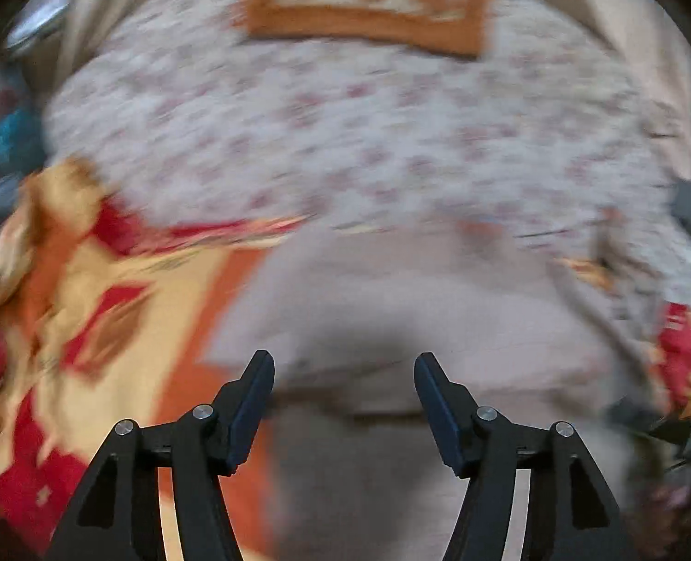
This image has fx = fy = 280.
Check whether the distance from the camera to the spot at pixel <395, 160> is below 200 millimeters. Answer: No.
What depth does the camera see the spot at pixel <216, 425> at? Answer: 69 millimeters.
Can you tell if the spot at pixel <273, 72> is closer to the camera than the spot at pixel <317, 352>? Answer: No.
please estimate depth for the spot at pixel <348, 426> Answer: 174 millimeters.
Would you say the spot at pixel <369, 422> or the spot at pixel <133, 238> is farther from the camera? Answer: The spot at pixel <133, 238>.
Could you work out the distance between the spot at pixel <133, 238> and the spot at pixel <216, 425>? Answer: 415 millimeters.
